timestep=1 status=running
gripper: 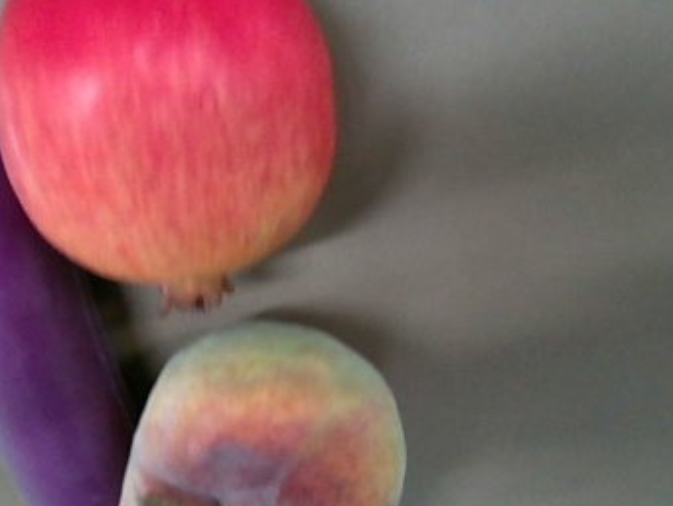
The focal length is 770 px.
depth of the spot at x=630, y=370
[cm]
21.9 cm

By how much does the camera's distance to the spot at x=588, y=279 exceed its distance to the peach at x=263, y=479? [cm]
4.4 cm

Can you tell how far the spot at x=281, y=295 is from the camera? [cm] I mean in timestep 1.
22.1 cm

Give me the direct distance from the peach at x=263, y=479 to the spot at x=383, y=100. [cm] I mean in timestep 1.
10.2 cm

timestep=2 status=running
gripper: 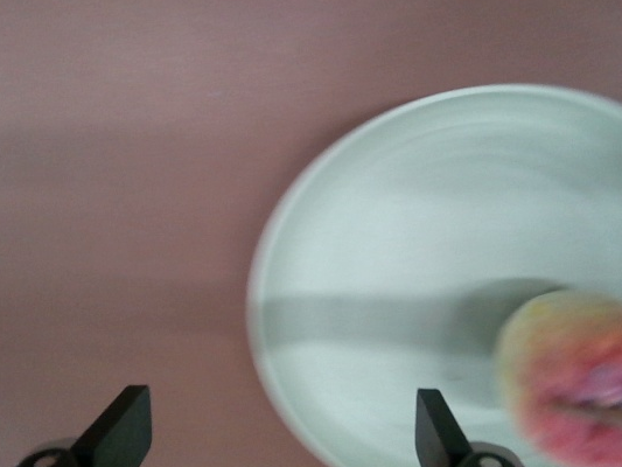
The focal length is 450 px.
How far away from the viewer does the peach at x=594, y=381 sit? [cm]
17.2 cm

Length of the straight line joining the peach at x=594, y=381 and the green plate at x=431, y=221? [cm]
9.6 cm

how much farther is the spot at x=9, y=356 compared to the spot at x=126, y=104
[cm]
5.8 cm

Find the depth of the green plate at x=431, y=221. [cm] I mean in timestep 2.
22.5 cm

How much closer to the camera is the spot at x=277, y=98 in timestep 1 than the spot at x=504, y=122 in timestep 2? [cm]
5.4 cm

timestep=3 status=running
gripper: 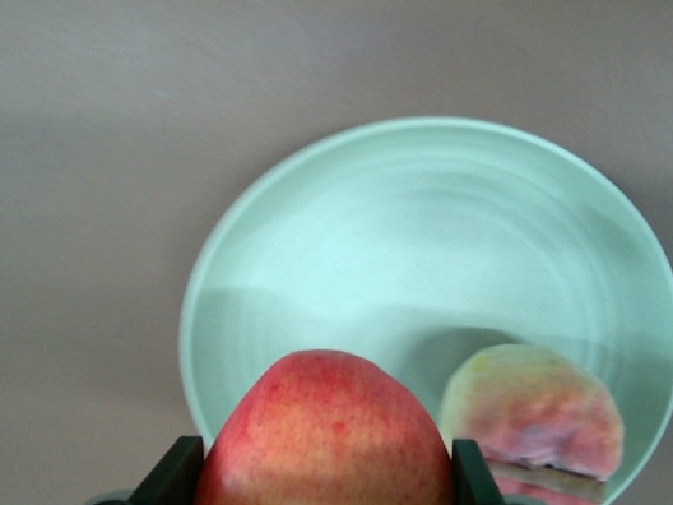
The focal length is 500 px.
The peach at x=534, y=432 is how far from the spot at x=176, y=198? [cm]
18.9 cm

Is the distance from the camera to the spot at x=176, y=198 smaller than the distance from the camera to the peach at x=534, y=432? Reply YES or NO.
NO

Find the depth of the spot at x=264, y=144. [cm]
23.1 cm

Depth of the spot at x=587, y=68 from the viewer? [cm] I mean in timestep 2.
20.0 cm

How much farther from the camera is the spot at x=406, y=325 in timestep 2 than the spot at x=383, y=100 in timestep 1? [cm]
3.8 cm

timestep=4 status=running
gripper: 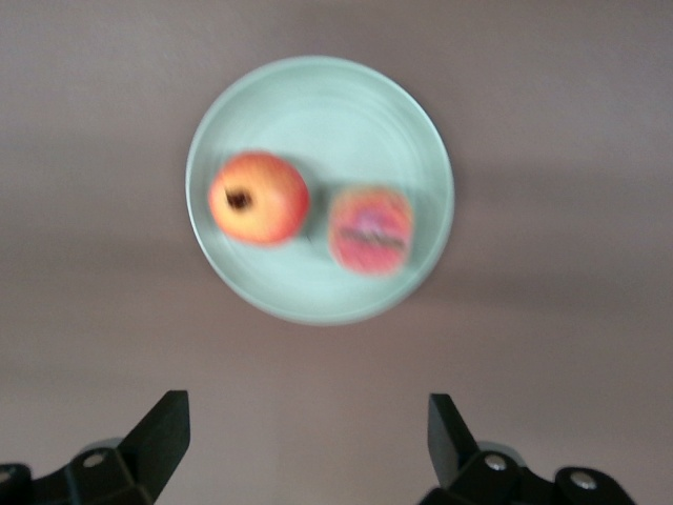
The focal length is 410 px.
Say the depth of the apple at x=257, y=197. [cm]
29.6 cm

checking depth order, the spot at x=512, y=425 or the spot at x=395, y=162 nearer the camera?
The spot at x=395, y=162

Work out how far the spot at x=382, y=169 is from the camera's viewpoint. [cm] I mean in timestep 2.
21.8 cm

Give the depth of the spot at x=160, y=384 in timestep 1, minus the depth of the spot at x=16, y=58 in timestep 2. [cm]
-6.0 cm

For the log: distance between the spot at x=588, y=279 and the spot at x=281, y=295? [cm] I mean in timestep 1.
8.7 cm

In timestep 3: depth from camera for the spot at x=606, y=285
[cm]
21.9 cm

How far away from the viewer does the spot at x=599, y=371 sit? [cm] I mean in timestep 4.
41.8 cm

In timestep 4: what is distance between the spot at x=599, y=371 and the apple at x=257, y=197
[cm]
38.7 cm

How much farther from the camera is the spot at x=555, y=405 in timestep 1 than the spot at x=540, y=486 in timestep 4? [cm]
12.2 cm

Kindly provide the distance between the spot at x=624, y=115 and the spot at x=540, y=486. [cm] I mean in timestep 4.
34.7 cm

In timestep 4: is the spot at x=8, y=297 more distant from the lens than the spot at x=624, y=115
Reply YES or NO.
YES

